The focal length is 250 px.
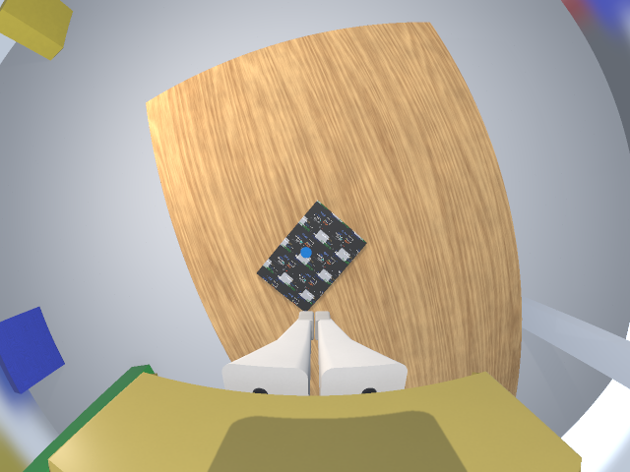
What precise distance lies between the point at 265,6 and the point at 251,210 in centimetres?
151.8

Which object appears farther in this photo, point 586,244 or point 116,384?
point 586,244

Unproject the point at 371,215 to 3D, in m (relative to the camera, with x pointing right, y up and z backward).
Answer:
(0.107, 0.038, -0.460)

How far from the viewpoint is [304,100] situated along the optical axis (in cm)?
43.8

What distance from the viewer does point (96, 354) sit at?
1207mm

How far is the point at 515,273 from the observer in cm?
48.3

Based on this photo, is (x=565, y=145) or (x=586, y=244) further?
(x=586, y=244)

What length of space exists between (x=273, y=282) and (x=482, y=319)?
0.50 meters

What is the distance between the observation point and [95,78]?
1.04 meters

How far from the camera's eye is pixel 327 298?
471 mm

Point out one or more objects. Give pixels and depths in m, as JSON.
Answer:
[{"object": "book", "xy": [323, 260], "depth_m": 0.449}, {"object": "coin", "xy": [305, 252], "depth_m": 0.445}]

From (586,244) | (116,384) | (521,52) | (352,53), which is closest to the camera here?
(352,53)

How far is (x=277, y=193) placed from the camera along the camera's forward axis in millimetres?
452

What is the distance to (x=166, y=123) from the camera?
0.43 meters

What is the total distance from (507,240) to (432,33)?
54.6 centimetres

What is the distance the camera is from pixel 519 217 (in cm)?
120.9

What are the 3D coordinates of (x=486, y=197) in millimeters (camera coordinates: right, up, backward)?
(387, 88, -464)

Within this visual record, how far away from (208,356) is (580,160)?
3.21 meters
